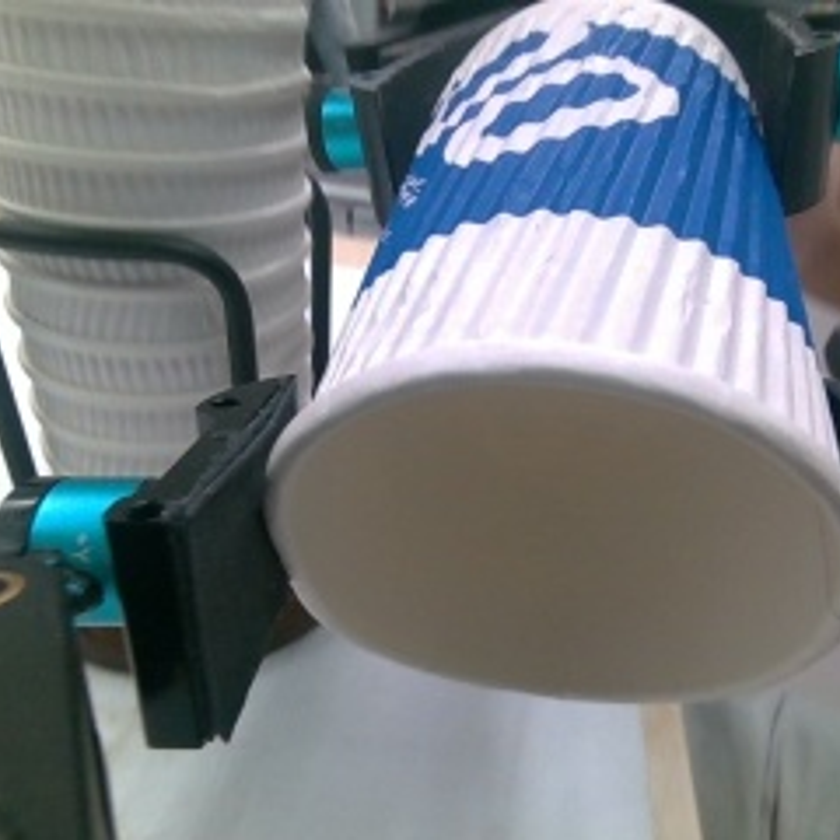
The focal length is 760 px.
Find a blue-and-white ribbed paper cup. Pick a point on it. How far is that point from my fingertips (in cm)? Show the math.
Where the fingertips would meet: at (548, 469), depth ≈ 11.4 cm
Blue-and-white ribbed paper cup: at (568, 516), depth ≈ 7.9 cm
Ahead = object depth − fingertip depth = 7.9 − 11.4 = -3.5 cm
Right of the fingertips ≈ -0.1 cm
Down from the fingertips ≈ 0.3 cm
Total distance = √(ahead² + right² + down²) = √((-3.5)² + (-0.1)² + 0.3²) = 3.5 cm
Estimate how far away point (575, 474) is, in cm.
7.5
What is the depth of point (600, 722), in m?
0.222
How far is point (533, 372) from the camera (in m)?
0.067
